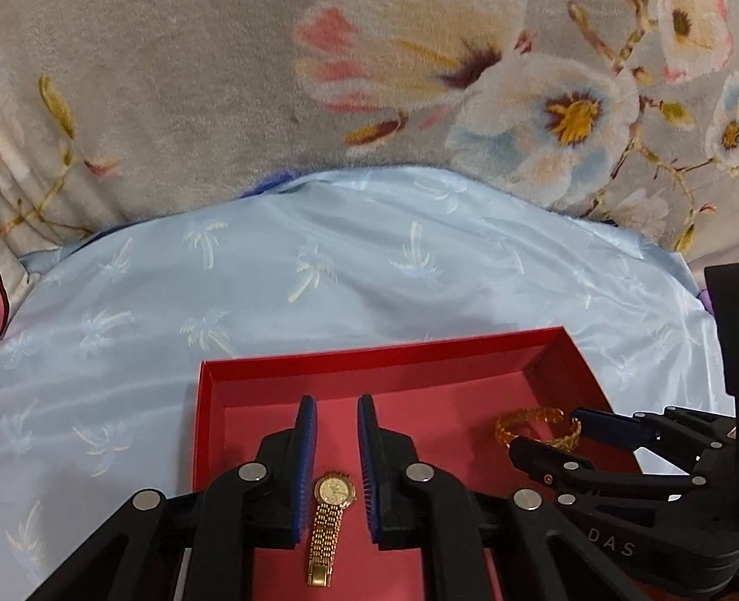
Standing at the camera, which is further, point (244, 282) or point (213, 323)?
point (244, 282)

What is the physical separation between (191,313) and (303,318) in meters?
0.086

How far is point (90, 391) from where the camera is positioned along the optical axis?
0.179m

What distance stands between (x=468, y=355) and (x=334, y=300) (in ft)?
0.345

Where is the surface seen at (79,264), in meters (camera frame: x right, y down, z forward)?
(-0.269, -0.037, 0.245)

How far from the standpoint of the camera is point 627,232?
15.05 inches

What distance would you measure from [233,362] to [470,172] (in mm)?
283

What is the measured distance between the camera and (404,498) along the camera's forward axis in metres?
0.069

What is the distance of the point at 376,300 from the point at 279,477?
0.197 meters

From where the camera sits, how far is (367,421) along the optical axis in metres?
0.096

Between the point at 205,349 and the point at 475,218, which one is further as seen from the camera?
the point at 475,218

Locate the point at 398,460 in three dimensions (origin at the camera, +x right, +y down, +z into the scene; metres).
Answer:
(0.008, 0.039, 0.081)

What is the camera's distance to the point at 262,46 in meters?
0.202

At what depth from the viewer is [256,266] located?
269 millimetres

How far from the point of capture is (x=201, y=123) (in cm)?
24.3

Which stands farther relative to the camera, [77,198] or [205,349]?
[77,198]

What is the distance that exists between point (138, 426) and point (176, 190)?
0.220 m

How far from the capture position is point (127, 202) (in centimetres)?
27.7

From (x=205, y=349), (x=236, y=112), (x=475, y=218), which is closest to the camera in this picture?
(x=205, y=349)

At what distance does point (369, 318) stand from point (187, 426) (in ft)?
0.482

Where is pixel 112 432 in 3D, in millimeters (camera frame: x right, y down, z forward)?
(-164, 85, 170)

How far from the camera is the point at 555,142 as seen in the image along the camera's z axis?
29.3cm

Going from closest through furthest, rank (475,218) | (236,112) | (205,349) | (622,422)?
(622,422) < (205,349) < (236,112) < (475,218)
